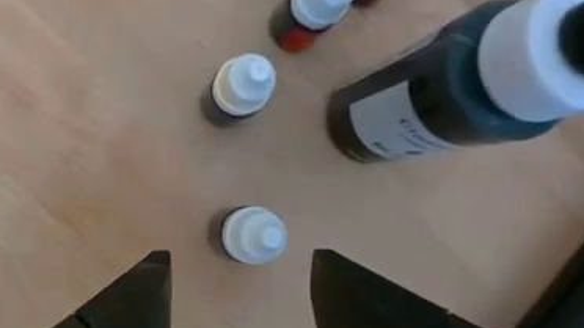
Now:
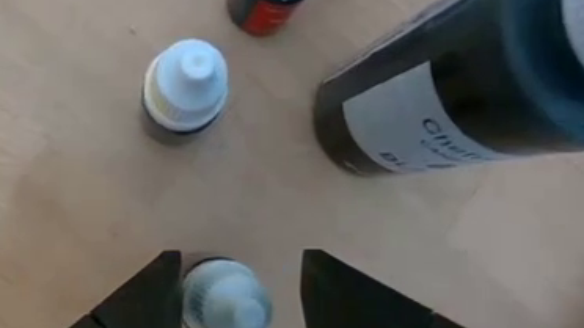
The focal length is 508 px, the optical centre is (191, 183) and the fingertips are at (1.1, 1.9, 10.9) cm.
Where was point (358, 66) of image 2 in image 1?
[363, 80]
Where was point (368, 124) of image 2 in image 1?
[365, 121]
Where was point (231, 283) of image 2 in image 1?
[259, 218]
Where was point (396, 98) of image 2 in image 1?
[385, 103]
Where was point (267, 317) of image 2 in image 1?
[284, 241]
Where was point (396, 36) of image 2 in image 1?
[389, 62]
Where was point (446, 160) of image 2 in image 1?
[417, 148]
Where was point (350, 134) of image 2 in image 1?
[353, 128]
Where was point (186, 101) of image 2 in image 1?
[249, 93]
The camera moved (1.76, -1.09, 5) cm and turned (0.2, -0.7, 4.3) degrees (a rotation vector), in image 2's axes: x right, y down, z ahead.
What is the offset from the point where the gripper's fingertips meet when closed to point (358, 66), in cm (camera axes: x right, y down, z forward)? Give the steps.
In image 1: (363, 80)
Lens distortion: small
Without the rotation = (363, 80) rotated by (-0.2, 0.7, -4.3) degrees = (362, 69)
Disparity in x = 362 - 358 = 4 px, too small to triangulate
Estimated depth ≈ 11.8 cm
Right of the camera = (x - centre x) · depth / focal length = (358 - 191) · 11.8 / 508 = 3.9 cm
Down from the camera = (y - centre y) · depth / focal length = (66 - 183) · 11.8 / 508 = -2.7 cm
From the fingertips = (right, down, depth) - fingertips = (3.9, -2.7, 11.8) - (1.1, 1.9, 10.9) = (2.8, -4.6, 0.9) cm
Would the fingertips close on that exact spot? no
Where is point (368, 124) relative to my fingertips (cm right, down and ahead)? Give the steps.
In image 1: (365, 121)
Lens distortion: small, but the parallax is too slight for a reliable depth
Estimated depth ≈ 11.3 cm
Right of the camera = (x - centre x) · depth / focal length = (368 - 191) · 11.3 / 508 = 3.9 cm
Down from the camera = (y - centre y) · depth / focal length = (124 - 183) · 11.3 / 508 = -1.3 cm
From the fingertips = (right, down, depth) - fingertips = (3.9, -1.3, 11.3) - (1.1, 1.9, 10.9) = (2.8, -3.2, 0.4) cm
Would the fingertips close on that exact spot? no
